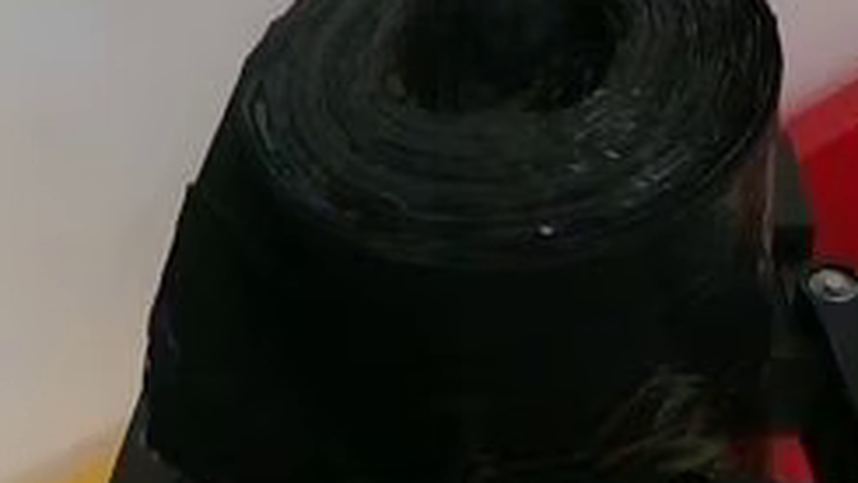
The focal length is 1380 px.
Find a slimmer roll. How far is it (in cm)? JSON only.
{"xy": [467, 253], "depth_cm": 10.9}
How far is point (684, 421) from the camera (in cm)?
12.8
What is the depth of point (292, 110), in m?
0.121
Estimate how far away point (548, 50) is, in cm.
13.4
